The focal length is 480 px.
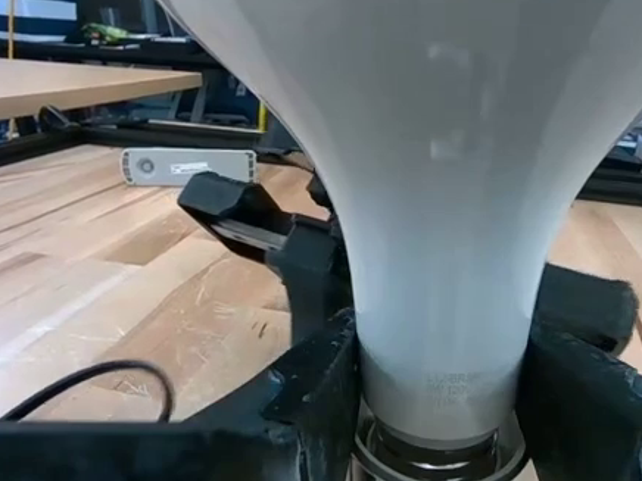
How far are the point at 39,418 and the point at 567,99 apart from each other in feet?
0.72

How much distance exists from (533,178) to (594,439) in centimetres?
3.7

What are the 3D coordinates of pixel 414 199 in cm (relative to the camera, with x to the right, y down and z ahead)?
(1.3, -0.6, 6.4)

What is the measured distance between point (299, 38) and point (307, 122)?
1.2 cm

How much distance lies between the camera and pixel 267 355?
228 mm

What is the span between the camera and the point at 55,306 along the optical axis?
0.27 metres

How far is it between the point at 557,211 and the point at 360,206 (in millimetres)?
29

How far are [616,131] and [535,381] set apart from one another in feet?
0.15

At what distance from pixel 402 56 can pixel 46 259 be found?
32.6 centimetres

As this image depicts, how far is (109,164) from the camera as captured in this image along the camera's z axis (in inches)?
19.78

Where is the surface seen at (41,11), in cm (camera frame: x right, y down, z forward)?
(-95.4, -79.4, 177.4)

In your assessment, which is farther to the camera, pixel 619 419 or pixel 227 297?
pixel 227 297

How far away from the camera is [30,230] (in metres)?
0.36

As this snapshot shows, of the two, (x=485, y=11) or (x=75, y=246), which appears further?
(x=75, y=246)

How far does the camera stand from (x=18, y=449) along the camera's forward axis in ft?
0.13

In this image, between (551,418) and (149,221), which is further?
(149,221)

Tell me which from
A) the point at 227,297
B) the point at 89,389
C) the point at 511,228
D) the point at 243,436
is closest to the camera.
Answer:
the point at 243,436

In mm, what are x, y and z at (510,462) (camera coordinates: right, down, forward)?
(36, 43, 87)

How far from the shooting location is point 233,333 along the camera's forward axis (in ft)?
0.80

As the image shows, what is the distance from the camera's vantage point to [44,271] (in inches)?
12.10

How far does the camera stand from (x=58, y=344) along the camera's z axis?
241 mm

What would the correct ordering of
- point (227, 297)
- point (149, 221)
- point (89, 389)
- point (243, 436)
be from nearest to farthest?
point (243, 436)
point (89, 389)
point (227, 297)
point (149, 221)

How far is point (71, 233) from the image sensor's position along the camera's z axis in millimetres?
355
